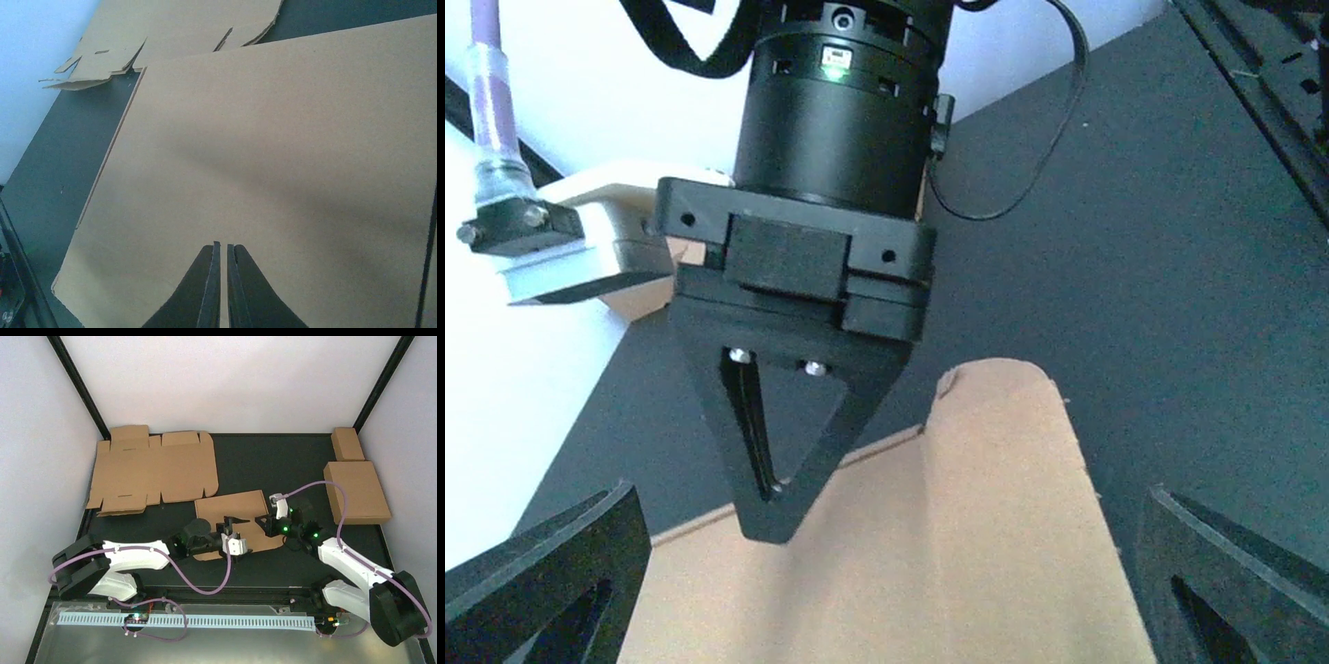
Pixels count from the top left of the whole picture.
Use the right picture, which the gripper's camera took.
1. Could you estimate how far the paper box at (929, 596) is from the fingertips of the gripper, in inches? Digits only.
4
